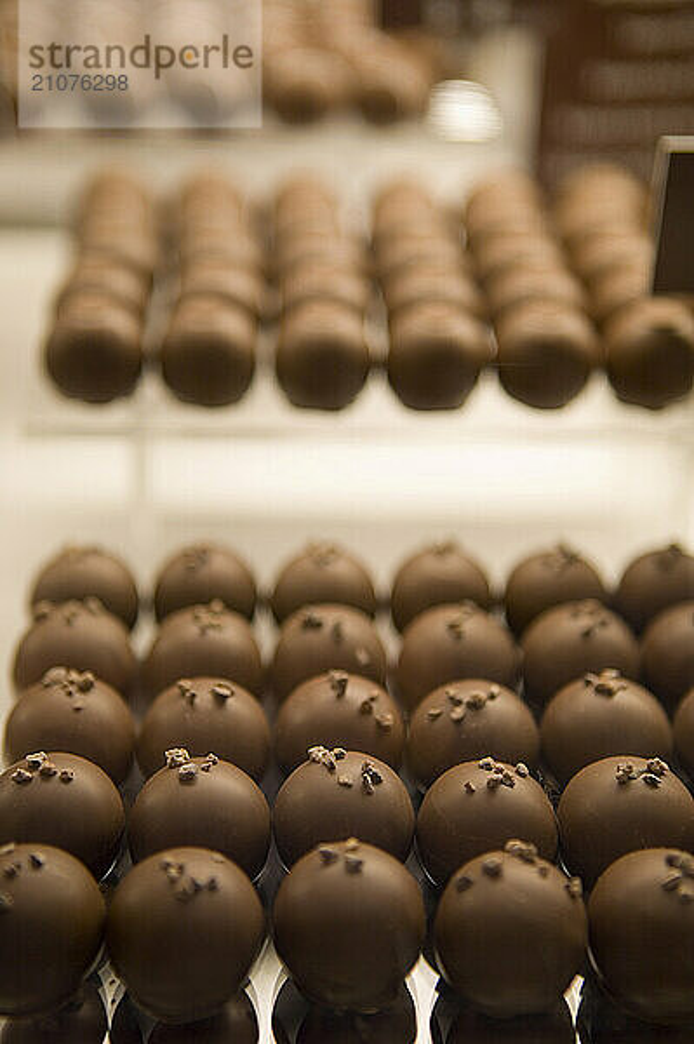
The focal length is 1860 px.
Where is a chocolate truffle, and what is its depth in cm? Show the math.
Location: (350, 926)
Edges: (343, 841), (355, 1010)
Apparent size = √((355 − 343)² + (1010 − 841)²) = 169 px
True size ≈ 2.8 cm
Depth = focal length × true size ÷ apparent size = 1860 × 2.8 ÷ 169 = 30.8 cm
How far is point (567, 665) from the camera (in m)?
0.382
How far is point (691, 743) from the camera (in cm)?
36.2
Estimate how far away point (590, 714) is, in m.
0.357
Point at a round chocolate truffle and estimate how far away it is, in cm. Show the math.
Location: (508, 930)
Edges: (510, 1017), (512, 841)
Apparent size = √((512 − 510)² + (1017 − 841)²) = 176 px
True size ≈ 2.9 cm
Depth = focal length × true size ÷ apparent size = 1860 × 2.9 ÷ 176 = 30.6 cm
